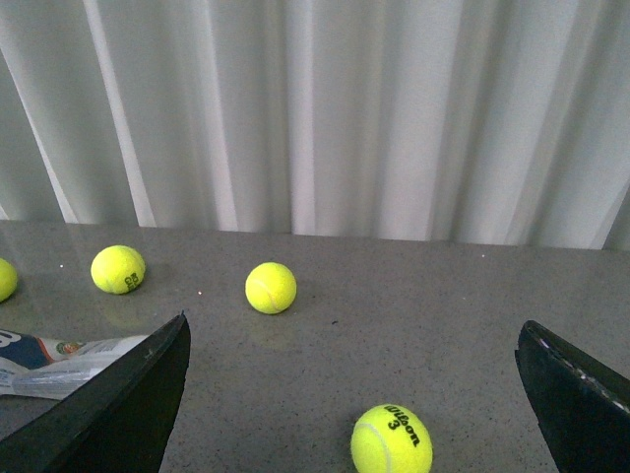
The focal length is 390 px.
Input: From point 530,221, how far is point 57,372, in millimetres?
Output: Around 742 millimetres, point to point.
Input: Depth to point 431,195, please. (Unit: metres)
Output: Its depth is about 0.660 metres.
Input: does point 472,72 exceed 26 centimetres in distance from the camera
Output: Yes
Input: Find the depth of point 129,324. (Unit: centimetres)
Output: The depth is 50.7 centimetres.
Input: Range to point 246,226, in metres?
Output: I'd estimate 0.721 metres.
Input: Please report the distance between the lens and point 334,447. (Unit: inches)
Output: That's 14.1 inches.
